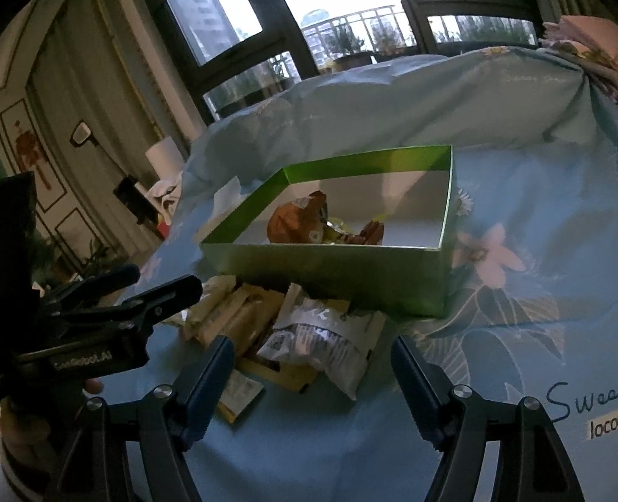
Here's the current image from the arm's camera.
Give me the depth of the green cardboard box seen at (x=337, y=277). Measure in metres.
0.209 meters.

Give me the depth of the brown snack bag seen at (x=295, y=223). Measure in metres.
0.284 meters.

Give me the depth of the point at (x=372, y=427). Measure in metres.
0.135 meters.

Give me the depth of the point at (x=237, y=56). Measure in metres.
1.035 meters.

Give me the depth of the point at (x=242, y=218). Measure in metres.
0.355 meters.

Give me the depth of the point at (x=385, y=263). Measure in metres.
0.174 meters.

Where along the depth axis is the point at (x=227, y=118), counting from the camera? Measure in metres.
0.704 meters.

